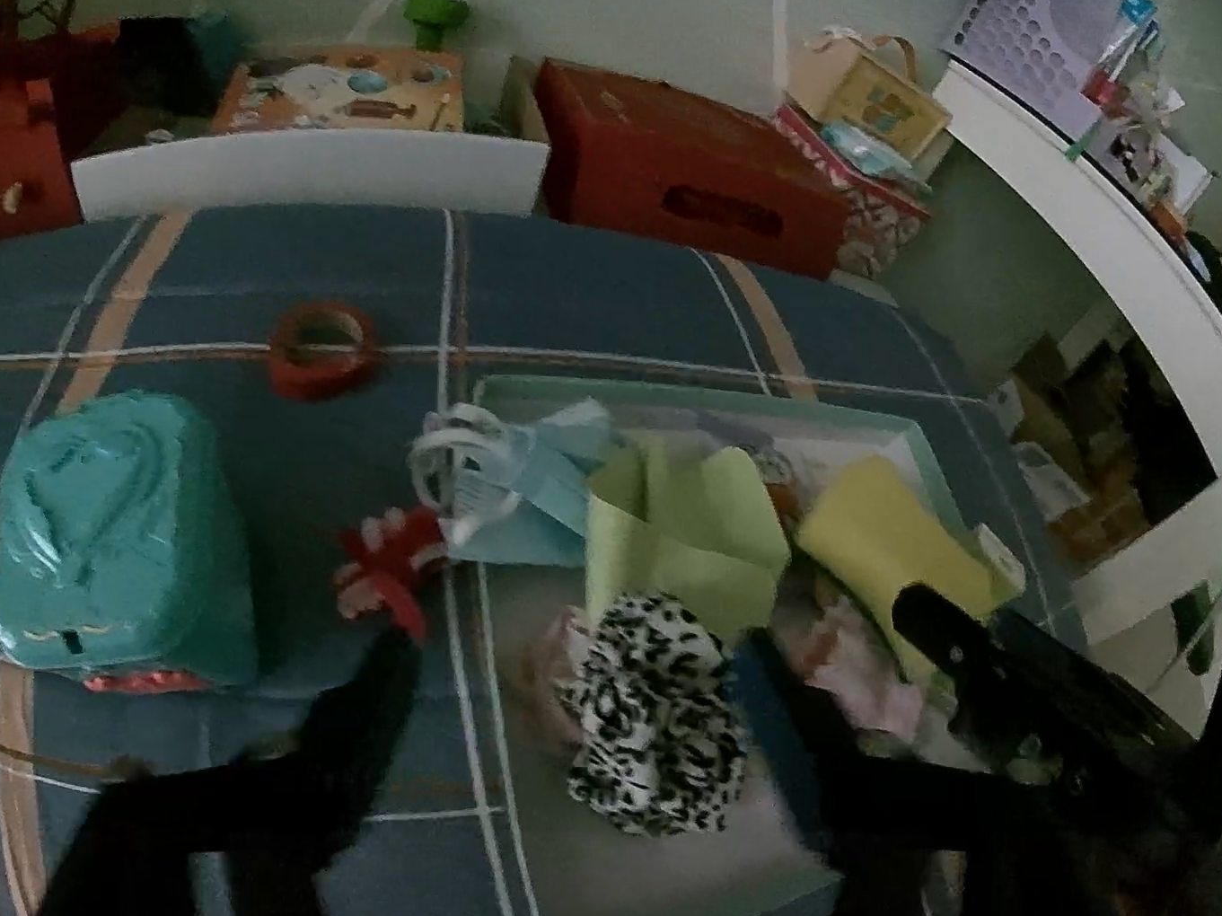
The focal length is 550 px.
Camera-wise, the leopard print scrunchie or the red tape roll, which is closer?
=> the leopard print scrunchie
